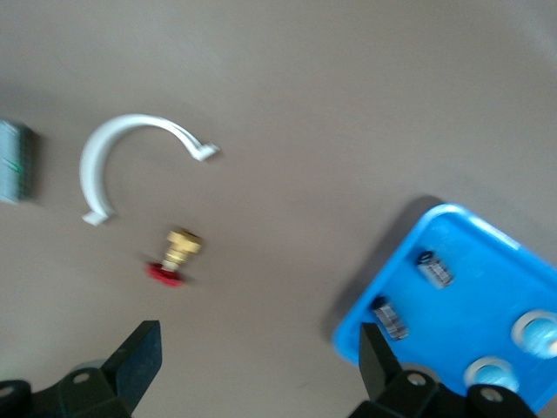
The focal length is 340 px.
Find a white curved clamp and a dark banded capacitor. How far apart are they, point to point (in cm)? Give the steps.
White curved clamp: pixel (99, 144), depth ≈ 43.2 cm
Dark banded capacitor: pixel (430, 265), depth ≈ 44.8 cm
Gap across the image ≈ 46.1 cm
Depth gap = 44.8 - 43.2 = 1.6 cm
Distance = √(gap across the image² + depth gap²) = √(46.1² + 1.6²) = 46.1 cm
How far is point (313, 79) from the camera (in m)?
0.422
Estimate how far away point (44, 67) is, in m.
0.422
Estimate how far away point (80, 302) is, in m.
0.500
